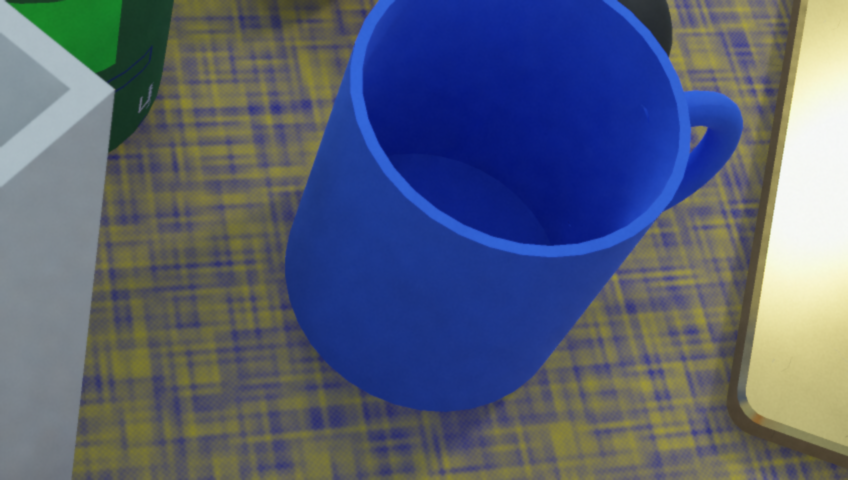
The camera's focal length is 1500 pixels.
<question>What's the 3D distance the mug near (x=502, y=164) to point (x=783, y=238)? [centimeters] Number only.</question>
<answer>9.7</answer>
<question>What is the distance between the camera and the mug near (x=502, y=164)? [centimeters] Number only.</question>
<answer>47.8</answer>
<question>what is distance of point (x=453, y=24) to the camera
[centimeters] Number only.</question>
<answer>42.0</answer>
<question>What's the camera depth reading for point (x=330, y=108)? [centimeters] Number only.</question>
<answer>48.7</answer>
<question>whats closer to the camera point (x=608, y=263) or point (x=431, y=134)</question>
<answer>point (x=608, y=263)</answer>
